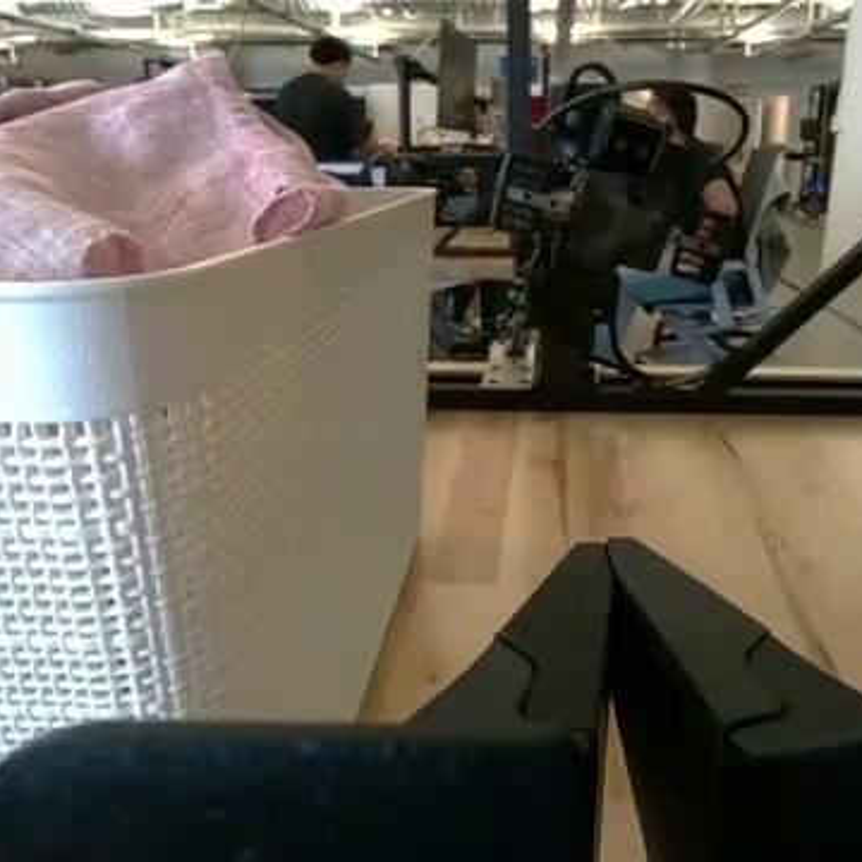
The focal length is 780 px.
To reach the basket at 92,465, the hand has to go left.
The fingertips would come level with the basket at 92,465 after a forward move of 4.2 centimetres.
